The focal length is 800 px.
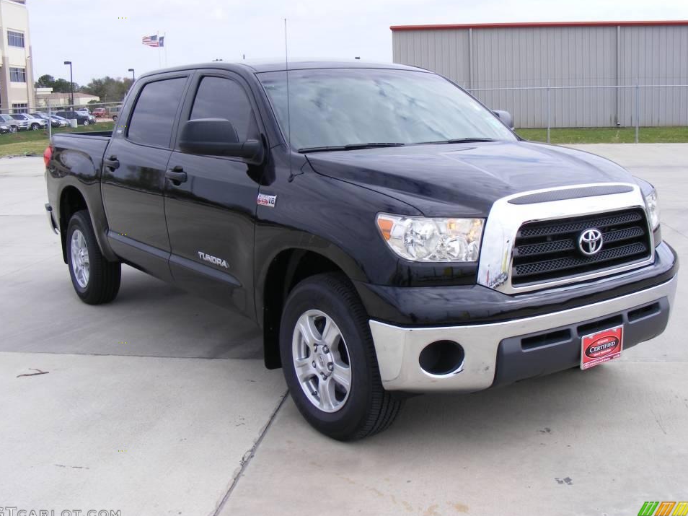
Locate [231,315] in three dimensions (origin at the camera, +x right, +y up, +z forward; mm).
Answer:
(-873, -441, 6210)

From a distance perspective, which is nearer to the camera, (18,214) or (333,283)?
(333,283)

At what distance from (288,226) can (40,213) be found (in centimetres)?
876

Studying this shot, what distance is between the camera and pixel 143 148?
5417mm

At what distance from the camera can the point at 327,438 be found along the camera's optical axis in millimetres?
3914

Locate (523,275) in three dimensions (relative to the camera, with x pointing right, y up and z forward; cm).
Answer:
(77, -7, 343)

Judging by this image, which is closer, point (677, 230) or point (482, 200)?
point (482, 200)

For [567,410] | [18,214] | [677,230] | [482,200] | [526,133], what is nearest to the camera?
[482,200]

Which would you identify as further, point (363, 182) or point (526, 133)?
point (526, 133)

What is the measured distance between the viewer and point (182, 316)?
6.22 m

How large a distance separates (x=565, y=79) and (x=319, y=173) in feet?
107

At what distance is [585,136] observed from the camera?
90.8ft

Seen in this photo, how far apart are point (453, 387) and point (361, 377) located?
0.41 metres

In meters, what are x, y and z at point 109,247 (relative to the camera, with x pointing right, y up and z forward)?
(-1.75, 0.08, 5.98)

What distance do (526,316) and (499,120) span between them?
2285 millimetres

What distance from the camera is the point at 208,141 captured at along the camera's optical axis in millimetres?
4191

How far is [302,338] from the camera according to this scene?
3.97 metres

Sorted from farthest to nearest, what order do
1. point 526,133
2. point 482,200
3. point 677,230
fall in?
1. point 526,133
2. point 677,230
3. point 482,200

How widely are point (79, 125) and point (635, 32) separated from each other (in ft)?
104

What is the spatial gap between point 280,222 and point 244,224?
0.37m

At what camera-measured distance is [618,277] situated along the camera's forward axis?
12.2 ft

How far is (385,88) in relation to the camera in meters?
4.85

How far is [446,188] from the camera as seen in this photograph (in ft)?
11.5
